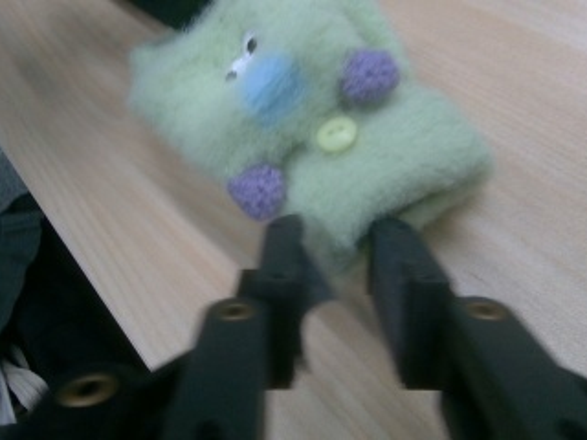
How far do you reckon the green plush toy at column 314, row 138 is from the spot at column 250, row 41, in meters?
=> 0.030 meters
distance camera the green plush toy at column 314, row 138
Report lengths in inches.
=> 3.8 inches
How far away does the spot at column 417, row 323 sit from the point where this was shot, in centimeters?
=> 7.1 centimeters
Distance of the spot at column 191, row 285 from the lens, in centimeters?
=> 14.5 centimeters
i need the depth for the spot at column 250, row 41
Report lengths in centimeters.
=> 10.0 centimeters
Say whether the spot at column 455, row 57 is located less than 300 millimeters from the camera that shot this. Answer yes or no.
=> yes
